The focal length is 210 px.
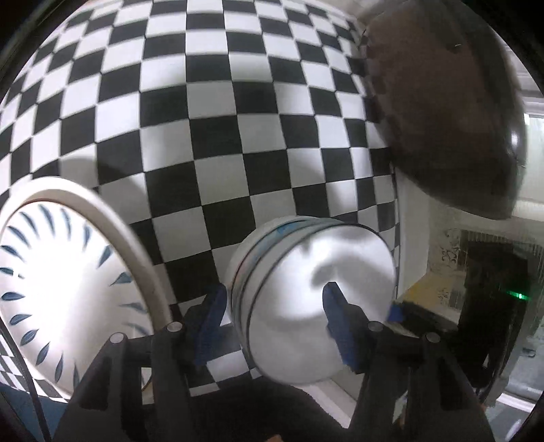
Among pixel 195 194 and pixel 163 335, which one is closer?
pixel 163 335

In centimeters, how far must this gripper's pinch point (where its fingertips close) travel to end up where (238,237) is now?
10.0

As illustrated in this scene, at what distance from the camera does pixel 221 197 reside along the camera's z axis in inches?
8.07

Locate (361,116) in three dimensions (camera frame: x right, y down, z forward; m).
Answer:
(0.136, -0.177, 0.263)

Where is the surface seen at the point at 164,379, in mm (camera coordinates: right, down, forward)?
(-35, 47, 47)

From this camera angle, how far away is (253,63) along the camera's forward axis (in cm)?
18.9

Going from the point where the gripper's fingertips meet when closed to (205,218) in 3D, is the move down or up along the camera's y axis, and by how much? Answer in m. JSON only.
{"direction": "up", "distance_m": 0.048}

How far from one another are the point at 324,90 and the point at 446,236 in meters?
0.496

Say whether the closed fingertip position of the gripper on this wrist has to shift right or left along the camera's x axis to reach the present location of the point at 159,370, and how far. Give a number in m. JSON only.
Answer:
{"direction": "left", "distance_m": 0.038}

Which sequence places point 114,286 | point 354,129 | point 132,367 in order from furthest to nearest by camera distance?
point 354,129 → point 114,286 → point 132,367

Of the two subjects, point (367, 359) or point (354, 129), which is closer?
point (367, 359)

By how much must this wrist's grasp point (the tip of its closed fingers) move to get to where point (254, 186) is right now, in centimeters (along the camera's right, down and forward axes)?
(-2.0, -8.3, 8.7)

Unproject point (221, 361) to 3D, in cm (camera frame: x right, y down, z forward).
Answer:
(-6.6, 16.7, 22.5)

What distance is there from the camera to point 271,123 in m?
0.215

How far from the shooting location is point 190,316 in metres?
0.087

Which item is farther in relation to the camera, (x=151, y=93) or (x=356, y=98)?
(x=356, y=98)

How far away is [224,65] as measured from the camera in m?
0.176

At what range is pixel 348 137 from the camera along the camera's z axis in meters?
0.262

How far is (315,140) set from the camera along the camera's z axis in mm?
242

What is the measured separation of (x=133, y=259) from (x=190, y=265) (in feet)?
0.230

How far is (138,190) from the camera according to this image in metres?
0.168

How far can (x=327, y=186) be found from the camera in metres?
0.258

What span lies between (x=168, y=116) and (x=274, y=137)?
0.119 meters

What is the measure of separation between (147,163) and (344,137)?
250 mm

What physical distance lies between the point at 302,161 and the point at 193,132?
0.425 feet

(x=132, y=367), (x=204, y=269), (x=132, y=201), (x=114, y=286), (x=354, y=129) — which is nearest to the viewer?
(x=132, y=367)

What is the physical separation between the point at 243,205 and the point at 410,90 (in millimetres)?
249
